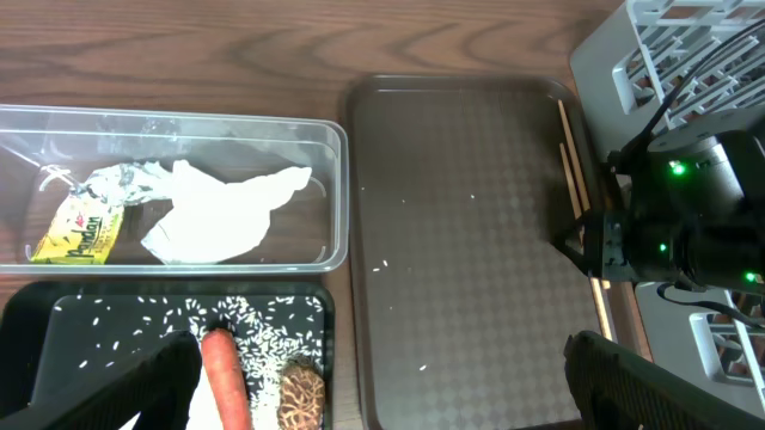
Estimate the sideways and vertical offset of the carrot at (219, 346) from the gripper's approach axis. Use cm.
The sideways and vertical offset from the gripper's axis to the carrot at (219, 346) is 14.6 cm to the left and 18.1 cm down.
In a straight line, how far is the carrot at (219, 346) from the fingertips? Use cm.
29.5 cm away.
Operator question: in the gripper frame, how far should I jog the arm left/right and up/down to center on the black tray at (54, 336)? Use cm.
In the gripper's frame, pointing the fingers straight at the black tray at (54, 336) calls for a shift of 29.9 cm to the left and 17.9 cm down.
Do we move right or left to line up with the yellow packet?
Left, no doubt.
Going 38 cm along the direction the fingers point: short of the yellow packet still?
no
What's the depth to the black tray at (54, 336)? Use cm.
The camera is 34.8 cm from the black tray at (54, 336).
